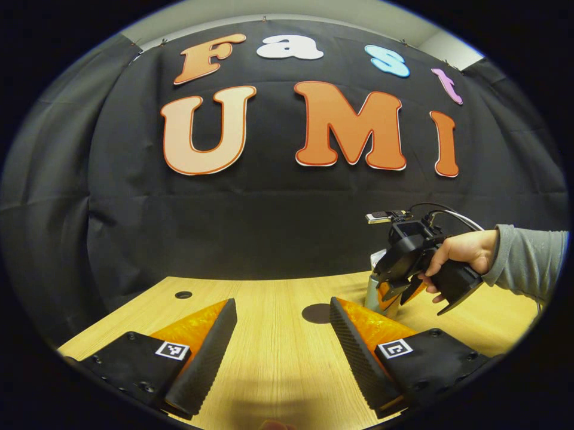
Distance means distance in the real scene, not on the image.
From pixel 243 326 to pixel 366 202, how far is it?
0.545m

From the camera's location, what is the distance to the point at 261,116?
507 millimetres

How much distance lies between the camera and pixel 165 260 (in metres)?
0.587

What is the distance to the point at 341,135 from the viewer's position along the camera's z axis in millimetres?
522

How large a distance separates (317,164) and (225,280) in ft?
1.774

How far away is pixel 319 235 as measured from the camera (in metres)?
0.599

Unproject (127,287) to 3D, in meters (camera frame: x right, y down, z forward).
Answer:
(-0.613, 0.313, 0.489)

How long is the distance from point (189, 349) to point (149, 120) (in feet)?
2.605

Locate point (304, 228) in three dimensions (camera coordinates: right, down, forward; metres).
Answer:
(0.055, 0.047, 0.592)

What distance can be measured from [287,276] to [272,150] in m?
0.464

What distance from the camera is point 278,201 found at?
567 mm

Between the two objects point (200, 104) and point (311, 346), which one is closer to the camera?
point (311, 346)

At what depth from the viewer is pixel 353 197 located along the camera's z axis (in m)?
0.576

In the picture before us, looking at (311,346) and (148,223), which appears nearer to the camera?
(311,346)

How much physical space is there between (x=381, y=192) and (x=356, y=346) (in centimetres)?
59.3

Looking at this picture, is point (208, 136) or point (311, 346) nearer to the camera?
point (311, 346)

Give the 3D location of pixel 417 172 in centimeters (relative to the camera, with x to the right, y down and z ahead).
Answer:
(47.2, -17.9, 56.3)

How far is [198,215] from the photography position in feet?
1.855

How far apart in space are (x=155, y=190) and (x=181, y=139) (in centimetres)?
21.8

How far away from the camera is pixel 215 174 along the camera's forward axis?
536 mm

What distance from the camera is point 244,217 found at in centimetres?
57.2
